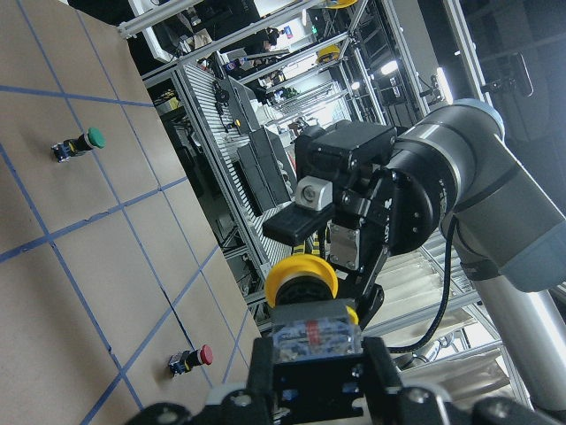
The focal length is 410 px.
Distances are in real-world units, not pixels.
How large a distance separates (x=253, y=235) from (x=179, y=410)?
6.046 ft

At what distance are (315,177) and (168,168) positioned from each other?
1031 millimetres

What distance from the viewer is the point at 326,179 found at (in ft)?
0.744

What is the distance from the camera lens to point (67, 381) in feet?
1.782

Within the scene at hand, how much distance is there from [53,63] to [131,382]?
62.9 centimetres

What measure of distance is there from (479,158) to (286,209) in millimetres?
230

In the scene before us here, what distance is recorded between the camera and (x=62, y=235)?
0.644 metres

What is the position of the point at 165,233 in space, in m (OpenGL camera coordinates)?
(-0.293, -0.047, -1.005)

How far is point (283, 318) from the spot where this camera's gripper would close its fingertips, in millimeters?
23

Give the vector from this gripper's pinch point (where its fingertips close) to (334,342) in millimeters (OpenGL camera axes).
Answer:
(6, 9, 6)

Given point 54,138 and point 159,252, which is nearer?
point 54,138

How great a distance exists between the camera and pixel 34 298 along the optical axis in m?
0.543

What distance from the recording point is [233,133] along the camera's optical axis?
7.821 feet

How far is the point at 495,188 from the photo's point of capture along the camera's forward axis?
1.210 ft

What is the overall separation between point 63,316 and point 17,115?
0.329 meters

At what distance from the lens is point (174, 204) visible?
3.710 ft

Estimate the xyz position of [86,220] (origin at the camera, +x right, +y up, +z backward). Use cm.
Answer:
(-34.8, -1.2, -71.7)

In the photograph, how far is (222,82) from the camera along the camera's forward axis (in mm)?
2423

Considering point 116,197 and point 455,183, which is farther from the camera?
point 116,197

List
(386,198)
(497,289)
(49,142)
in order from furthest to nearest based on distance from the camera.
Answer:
(49,142), (497,289), (386,198)

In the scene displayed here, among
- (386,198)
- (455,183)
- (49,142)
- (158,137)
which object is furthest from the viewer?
(158,137)

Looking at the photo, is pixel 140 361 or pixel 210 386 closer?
pixel 140 361

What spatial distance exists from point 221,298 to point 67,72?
2.282 feet

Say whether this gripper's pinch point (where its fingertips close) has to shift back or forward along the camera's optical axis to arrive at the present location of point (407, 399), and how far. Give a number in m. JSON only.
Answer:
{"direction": "back", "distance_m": 0.048}

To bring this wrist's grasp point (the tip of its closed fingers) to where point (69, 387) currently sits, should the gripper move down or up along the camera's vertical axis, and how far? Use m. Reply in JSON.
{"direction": "down", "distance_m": 0.171}

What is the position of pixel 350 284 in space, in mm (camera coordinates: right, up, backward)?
(44, -48, -277)

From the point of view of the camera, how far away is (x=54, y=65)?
81.4 centimetres
